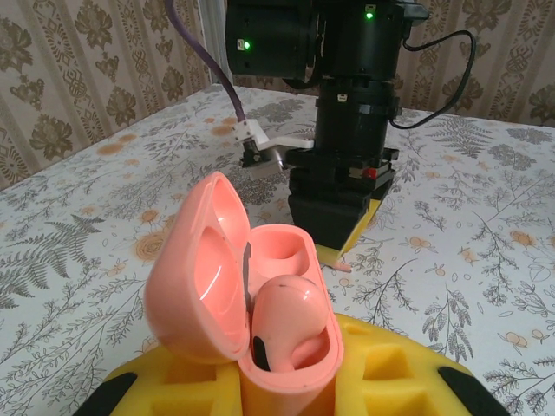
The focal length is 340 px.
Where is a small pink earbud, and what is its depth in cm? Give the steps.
Location: (290, 312)
Edge pixels: (251, 324), (325, 324)
Size in pixels = 325 − 251 = 74 px
Physical size ≈ 1.4 cm
Depth = focal length × physical size / size in pixels = 340 × 1.4 / 74 = 6.4 cm
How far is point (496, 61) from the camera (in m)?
0.569
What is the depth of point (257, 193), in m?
0.420
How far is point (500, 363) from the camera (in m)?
0.238
